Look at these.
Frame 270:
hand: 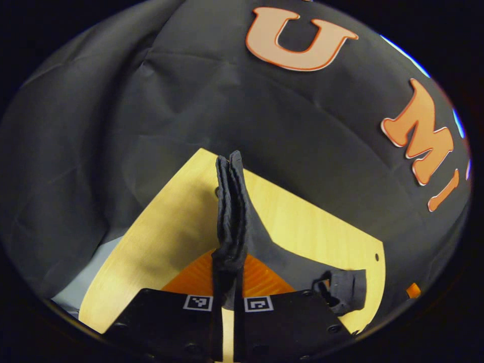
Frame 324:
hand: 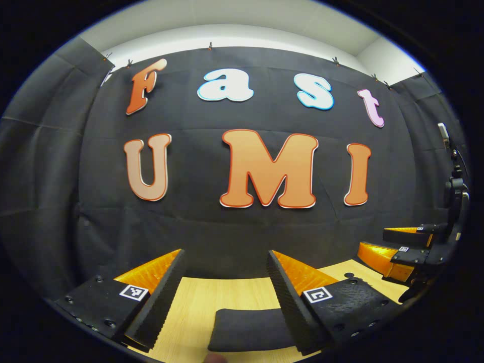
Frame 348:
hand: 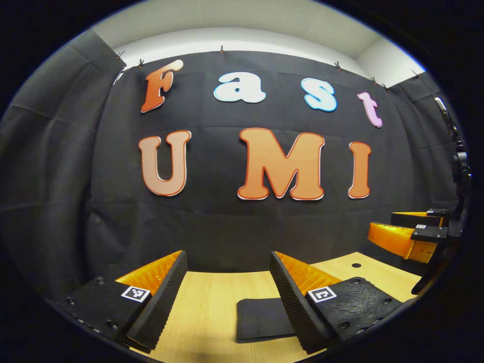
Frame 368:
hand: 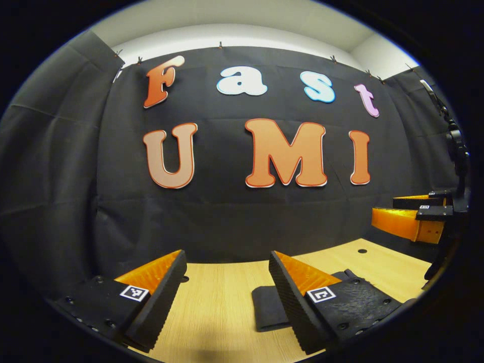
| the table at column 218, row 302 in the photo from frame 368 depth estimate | 33 centimeters. |
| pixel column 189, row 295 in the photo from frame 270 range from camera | 6 centimeters. |
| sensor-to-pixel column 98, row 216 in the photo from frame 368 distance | 55 centimeters. |
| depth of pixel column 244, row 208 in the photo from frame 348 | 56 centimeters. |
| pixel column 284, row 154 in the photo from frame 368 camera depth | 57 centimeters. |
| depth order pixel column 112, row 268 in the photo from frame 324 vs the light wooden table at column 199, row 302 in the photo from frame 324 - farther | Pixel column 112, row 268 in the photo from frame 324. |
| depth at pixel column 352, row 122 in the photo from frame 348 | 53 centimeters. |
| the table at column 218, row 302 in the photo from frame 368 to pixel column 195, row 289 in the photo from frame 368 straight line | 10 centimeters. |
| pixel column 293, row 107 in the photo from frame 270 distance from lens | 39 centimeters. |
